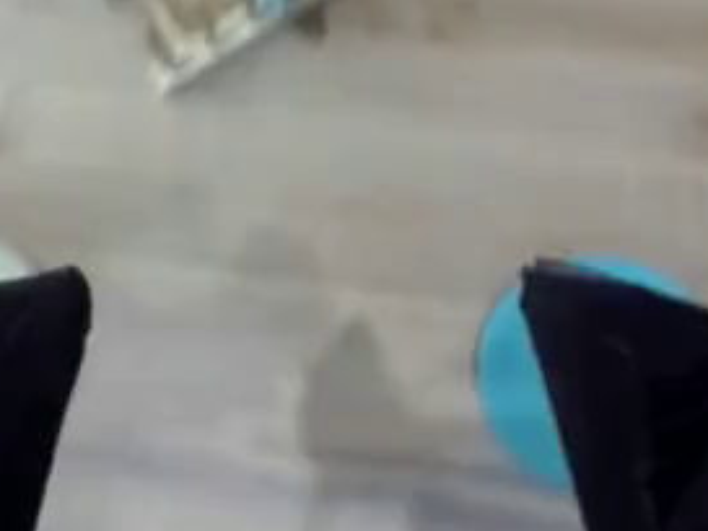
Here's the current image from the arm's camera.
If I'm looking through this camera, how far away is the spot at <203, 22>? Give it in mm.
501 millimetres
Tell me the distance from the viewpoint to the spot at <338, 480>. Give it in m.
0.474 metres
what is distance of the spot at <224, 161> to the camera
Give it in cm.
49.4 centimetres
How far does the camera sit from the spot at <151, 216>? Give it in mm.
493 millimetres
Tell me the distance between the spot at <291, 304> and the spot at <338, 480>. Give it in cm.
9.0 centimetres
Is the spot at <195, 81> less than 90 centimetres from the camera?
yep
